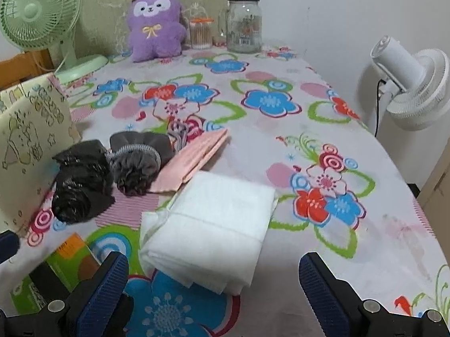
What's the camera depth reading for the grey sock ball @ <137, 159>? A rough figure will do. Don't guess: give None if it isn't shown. 192 mm
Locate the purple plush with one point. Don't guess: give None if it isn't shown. <156, 22>
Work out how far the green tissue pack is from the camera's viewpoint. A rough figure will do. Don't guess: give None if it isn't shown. 127 mm
